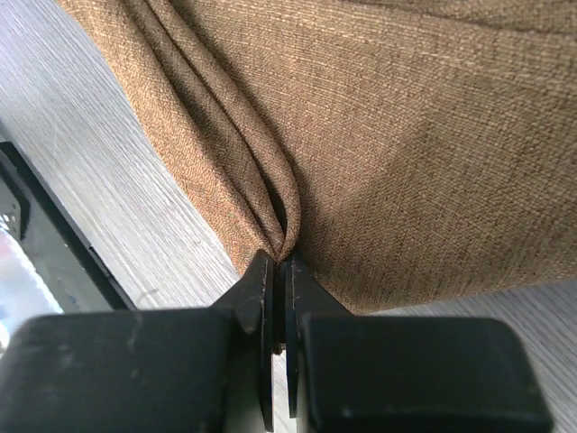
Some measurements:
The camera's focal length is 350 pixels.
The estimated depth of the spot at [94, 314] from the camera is 3.5 centimetres.
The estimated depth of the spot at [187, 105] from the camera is 14.1 centimetres.
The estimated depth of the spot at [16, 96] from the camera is 27.8 centimetres.
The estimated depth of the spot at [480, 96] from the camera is 9.1 centimetres.
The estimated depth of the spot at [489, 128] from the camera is 9.2 centimetres.
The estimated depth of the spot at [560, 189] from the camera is 8.7 centimetres.
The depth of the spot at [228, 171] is 13.7 centimetres.
